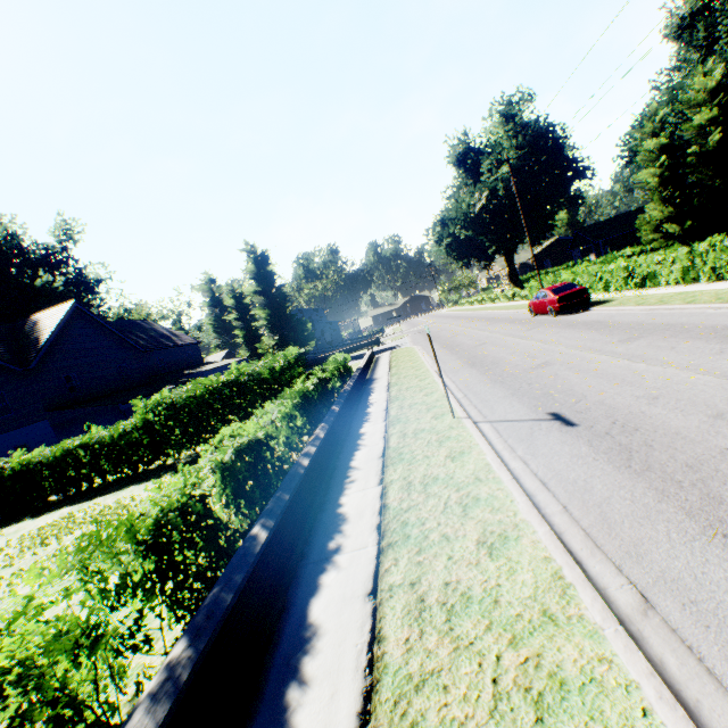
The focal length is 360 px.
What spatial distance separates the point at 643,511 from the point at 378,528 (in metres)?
3.31

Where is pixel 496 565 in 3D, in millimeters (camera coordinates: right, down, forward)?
(1431, 2180, 3930)

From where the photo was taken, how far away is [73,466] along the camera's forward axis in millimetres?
14648

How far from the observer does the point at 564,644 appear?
9.53 feet

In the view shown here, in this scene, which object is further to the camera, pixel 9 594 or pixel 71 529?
pixel 71 529

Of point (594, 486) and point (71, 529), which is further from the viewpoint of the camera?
point (71, 529)

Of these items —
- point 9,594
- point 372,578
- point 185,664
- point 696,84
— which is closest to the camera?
point 185,664

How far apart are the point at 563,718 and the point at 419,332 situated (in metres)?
40.1

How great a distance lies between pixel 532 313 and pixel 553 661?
2314cm

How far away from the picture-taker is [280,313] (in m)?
41.3

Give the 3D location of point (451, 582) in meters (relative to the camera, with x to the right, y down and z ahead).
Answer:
(0.93, 2.35, 3.90)

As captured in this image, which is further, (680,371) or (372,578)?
(680,371)

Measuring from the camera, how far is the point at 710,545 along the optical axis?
347 centimetres

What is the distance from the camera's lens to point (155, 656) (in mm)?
4398

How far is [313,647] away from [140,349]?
3484cm

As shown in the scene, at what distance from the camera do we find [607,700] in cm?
246

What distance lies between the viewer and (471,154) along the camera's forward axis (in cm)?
5162

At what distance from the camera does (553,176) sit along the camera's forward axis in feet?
162

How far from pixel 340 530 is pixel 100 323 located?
1261 inches

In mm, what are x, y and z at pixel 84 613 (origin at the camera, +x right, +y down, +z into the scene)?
(-4504, 4027, 5871)

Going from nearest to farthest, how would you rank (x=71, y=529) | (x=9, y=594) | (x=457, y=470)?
1. (x=457, y=470)
2. (x=9, y=594)
3. (x=71, y=529)

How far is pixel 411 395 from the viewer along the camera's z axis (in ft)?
42.1

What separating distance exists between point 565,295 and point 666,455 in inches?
657
